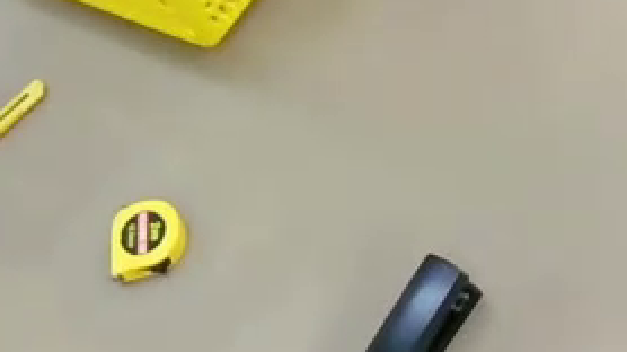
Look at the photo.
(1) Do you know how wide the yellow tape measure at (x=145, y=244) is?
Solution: ~6 centimetres
